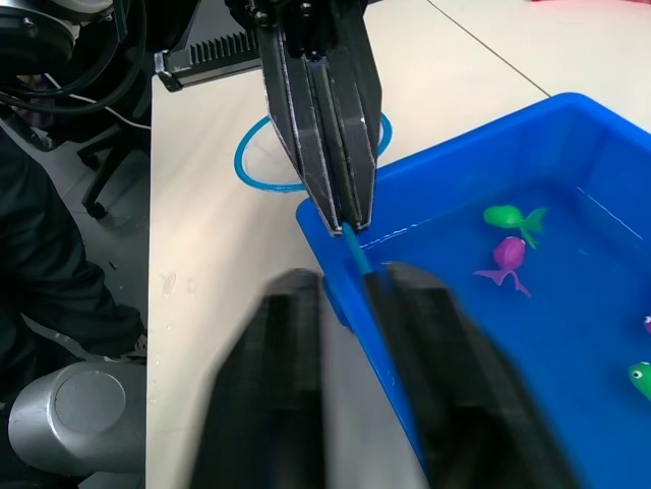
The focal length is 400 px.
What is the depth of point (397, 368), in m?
0.07
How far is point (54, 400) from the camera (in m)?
0.32
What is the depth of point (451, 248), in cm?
26.7
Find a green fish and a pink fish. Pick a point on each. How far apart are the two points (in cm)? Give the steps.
Green fish: at (502, 216), depth ≈ 26.1 cm
Pink fish: at (510, 254), depth ≈ 23.9 cm
Difference in the image plane ≈ 2.5 cm
Depth difference = 26.1 - 23.9 = 2.2 cm
Straight-line distance = √(difference in the image plane² + depth difference²) = √(2.5² + 2.2²) = 3.3 cm
